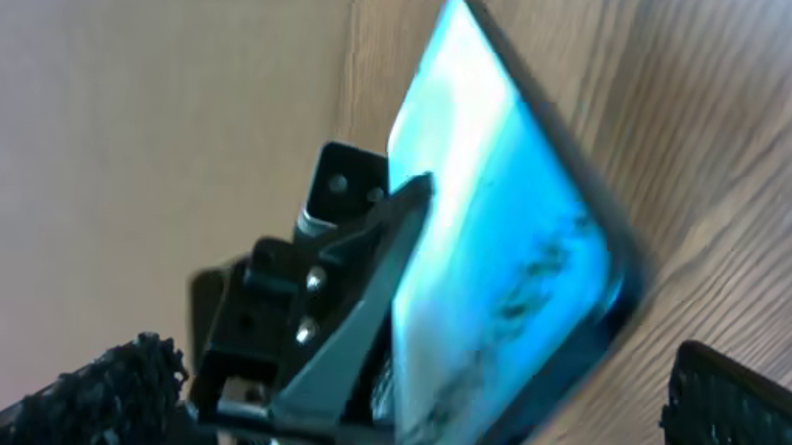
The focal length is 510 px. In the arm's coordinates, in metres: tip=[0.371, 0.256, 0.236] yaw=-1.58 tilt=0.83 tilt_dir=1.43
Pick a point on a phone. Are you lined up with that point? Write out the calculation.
Phone: at (521, 292)
Spot straight below the gripper: (483, 331)
Gap right in the picture: about 0.007 m
Gap up in the picture: about 0.012 m
Picture right, in the arm's axes = (cos(yaw), sin(yaw)) = (cos(-1.58), sin(-1.58)) = (-0.009, -1.000)
Picture up, in the arm's axes = (-sin(yaw), cos(yaw)) = (1.000, -0.009)
Move = gap right * picture right + gap up * picture up = 0.007 * (-0.009, -1.000) + 0.012 * (1.000, -0.009) = (0.012, -0.007) m
Goal = tip + move = (0.371, 0.256) + (0.012, -0.007) = (0.383, 0.249) m
Distance to move = sqrt(0.012^2 + (-0.007)^2) = 0.014 m
Lined up (within 0.02 m)? 0.014 < 0.02, so yes
